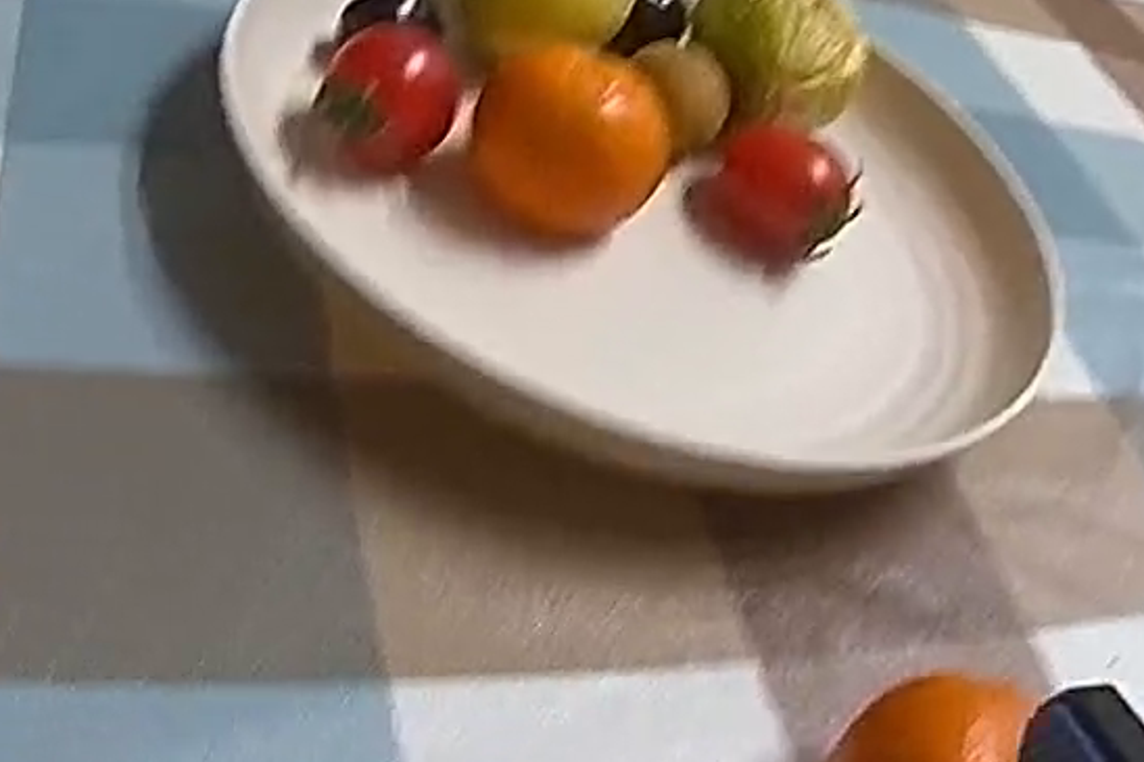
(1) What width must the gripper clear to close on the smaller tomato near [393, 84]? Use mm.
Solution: approximately 30 millimetres
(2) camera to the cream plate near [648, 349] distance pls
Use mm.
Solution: approximately 257 millimetres
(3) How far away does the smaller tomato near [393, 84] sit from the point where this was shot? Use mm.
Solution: approximately 258 millimetres
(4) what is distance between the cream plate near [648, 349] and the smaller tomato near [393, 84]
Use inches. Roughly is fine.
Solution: approximately 3 inches
